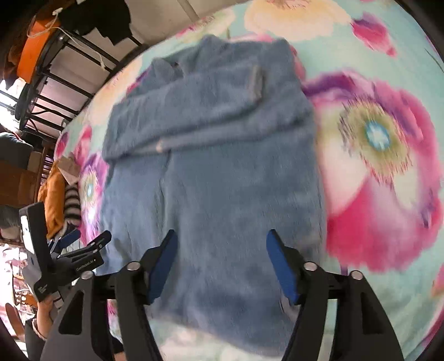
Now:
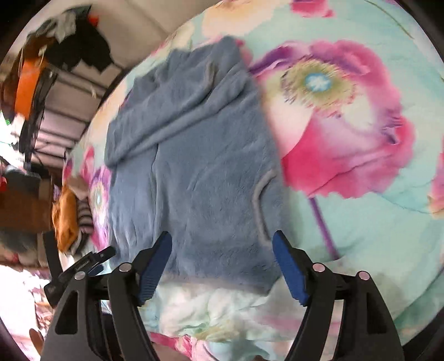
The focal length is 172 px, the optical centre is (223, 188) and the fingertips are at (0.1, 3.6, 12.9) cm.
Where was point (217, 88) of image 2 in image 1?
[267, 107]
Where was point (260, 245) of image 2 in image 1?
[287, 313]
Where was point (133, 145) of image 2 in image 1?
[139, 143]
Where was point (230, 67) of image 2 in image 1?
[284, 83]
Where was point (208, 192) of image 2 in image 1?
[235, 240]
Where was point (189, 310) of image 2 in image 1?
[196, 353]
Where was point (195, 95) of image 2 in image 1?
[234, 104]
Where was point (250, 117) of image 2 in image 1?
[305, 159]
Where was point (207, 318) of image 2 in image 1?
out of view
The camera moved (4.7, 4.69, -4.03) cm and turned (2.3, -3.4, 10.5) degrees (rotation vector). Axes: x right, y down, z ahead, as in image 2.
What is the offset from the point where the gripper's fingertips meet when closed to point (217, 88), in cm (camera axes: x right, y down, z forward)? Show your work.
Match in image 1: (267, 107)
Lens distortion: too large to triangulate
Depth ~ 20.9 cm
Right of the camera ~ -0.9 cm
Down from the camera ~ -13.9 cm
From the fingertips = (right, down, depth) - fingertips = (-0.9, -13.9, 20.9) - (0.1, 3.6, 12.9) = (-1.0, -17.5, 8.0) cm
Would closing now pinch that exact spot? no
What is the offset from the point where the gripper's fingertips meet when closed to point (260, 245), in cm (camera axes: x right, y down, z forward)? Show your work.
Match in image 1: (287, 313)
Lens distortion: too large to triangulate
Depth ~ 13.8 cm
Right of the camera ~ 3.1 cm
Down from the camera ~ 4.8 cm
From the fingertips = (right, down, depth) - fingertips = (3.1, 4.8, 13.8) - (0.1, 3.6, 12.9) = (3.0, 1.2, 0.9) cm
Would closing now pinch that exact spot? maybe
